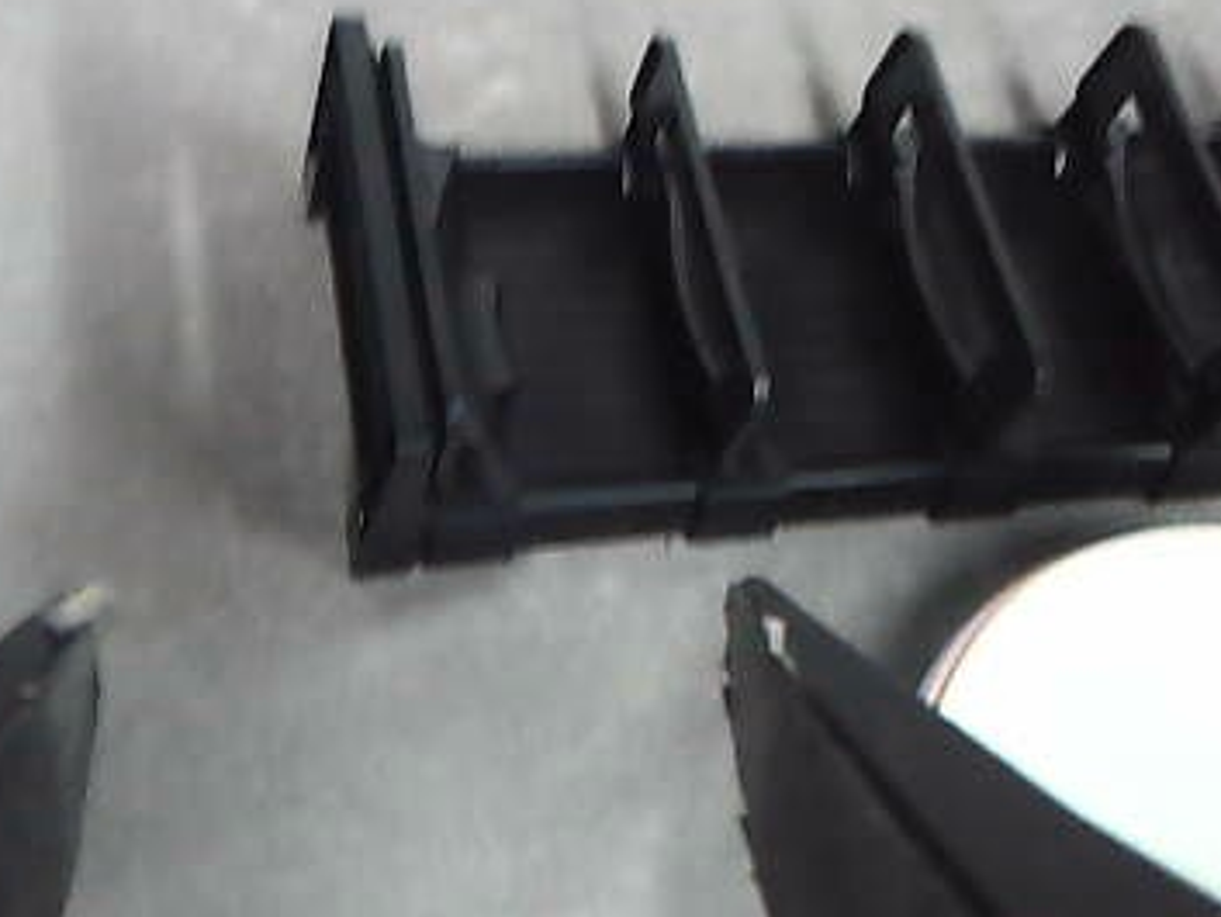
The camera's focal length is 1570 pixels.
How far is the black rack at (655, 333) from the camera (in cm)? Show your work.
Actual size ≈ 12.7 cm
Opposite edges: (902, 36), (902, 510)
Apparent size = 510 - 36 = 474 px
Depth = focal length · actual size / apparent size = 1570 · 12.7 / 474 = 42.1 cm
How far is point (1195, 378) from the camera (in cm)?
42.7
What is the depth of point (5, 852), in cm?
10.0
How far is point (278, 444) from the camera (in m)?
0.418
